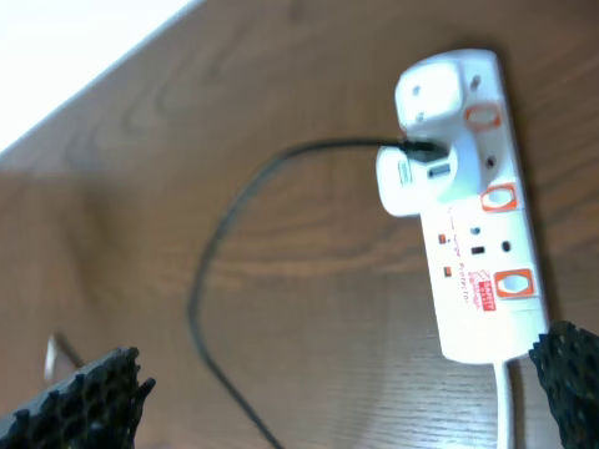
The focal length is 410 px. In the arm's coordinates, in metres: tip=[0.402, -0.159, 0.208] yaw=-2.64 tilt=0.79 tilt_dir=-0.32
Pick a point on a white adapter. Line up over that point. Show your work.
White adapter: pixel (461, 191)
Spot straight below the gripper: (502, 309)
Offset right in the picture ≈ -0.013 m
Offset up in the picture ≈ 0.071 m
Picture right, in the arm's axes = (cos(yaw), sin(yaw)) = (cos(-2.64), sin(-2.64)) = (-0.877, -0.481)
Picture up, in the arm's axes = (-sin(yaw), cos(yaw)) = (0.481, -0.877)
Move = offset right × picture right + offset up × picture up = -0.013 × (-0.877, -0.481) + 0.071 × (0.481, -0.877) = (0.046, -0.056) m
Goal = tip + move = (0.402, -0.159) + (0.046, -0.056) = (0.448, -0.215) m
Length of the move = √(0.046² + (-0.056)²) = 0.072 m
Lined up to begin with (within 0.02 m)? 0.072 ≥ 0.02, so no
